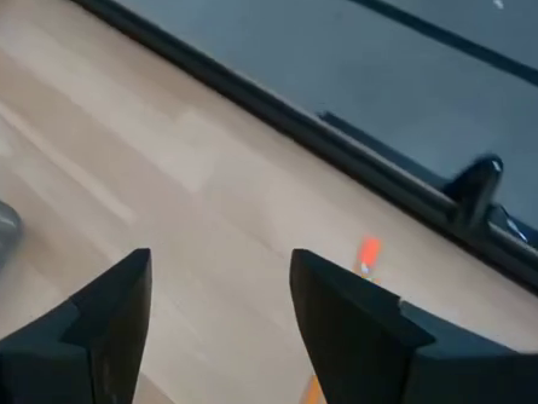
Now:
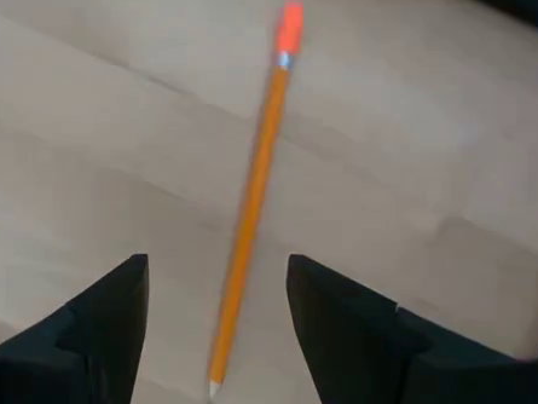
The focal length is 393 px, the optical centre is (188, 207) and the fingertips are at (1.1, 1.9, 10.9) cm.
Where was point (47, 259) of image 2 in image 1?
[195, 346]
